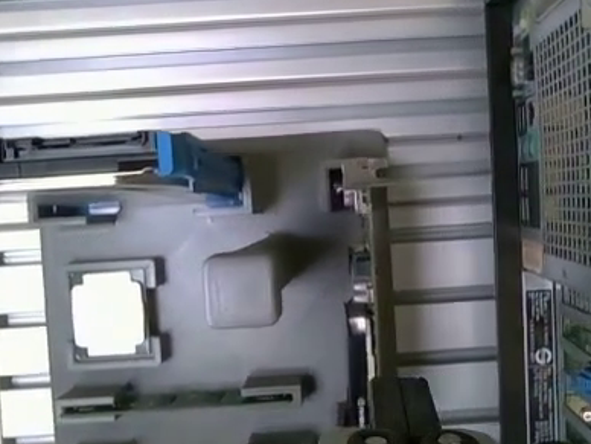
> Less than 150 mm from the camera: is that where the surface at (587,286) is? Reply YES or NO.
NO
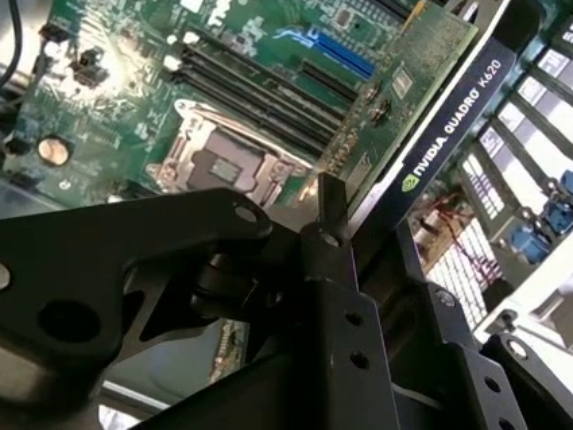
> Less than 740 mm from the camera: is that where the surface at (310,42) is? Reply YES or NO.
YES
